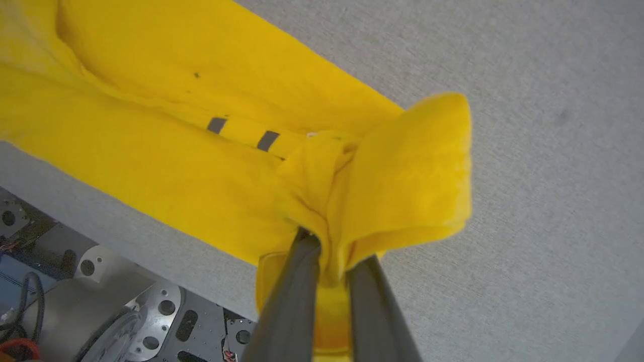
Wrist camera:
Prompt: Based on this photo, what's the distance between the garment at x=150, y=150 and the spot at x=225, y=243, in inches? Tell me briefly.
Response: Just about 3.0 inches.

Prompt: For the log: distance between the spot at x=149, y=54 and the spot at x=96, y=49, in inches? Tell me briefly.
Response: ~1.3 inches

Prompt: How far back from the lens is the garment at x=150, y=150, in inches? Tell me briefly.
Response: 6.1 inches.

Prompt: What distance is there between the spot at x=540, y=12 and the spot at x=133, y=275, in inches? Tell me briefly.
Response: Estimated: 23.0 inches.

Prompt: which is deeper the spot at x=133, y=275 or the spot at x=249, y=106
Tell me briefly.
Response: The spot at x=133, y=275 is further.

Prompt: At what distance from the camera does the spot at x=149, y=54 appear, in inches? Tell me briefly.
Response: 5.7 inches or so.

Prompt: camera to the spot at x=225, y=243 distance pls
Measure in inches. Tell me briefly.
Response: 6.5 inches from the camera.

